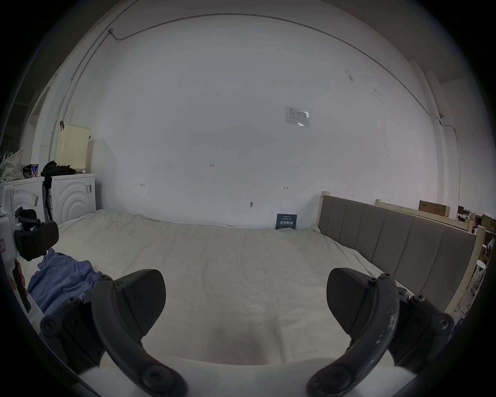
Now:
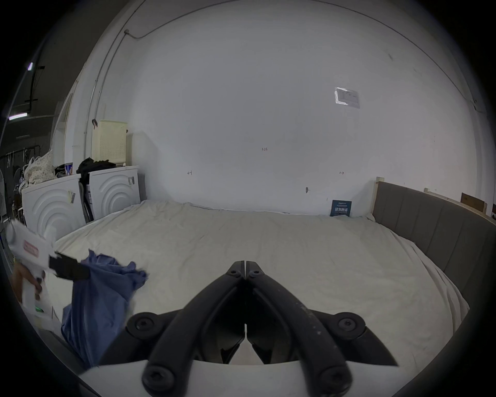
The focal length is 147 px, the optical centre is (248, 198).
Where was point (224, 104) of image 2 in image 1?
[179, 119]
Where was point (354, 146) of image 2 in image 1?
[300, 163]
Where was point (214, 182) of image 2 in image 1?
[164, 195]
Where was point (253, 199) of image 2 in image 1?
[200, 213]
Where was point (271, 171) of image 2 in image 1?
[217, 186]
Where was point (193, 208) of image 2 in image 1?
[143, 219]
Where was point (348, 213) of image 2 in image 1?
[293, 226]
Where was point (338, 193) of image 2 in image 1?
[283, 208]
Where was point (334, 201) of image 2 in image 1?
[279, 215]
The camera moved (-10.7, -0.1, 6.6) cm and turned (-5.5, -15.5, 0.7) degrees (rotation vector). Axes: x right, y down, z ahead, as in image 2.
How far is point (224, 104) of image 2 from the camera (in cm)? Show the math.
Same point in image 1: (179, 119)
Lens distortion: too large to triangulate
Depth: about 102.7 cm
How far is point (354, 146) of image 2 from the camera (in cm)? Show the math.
Same point in image 1: (300, 163)
Lens distortion: too large to triangulate
Depth: about 90.4 cm
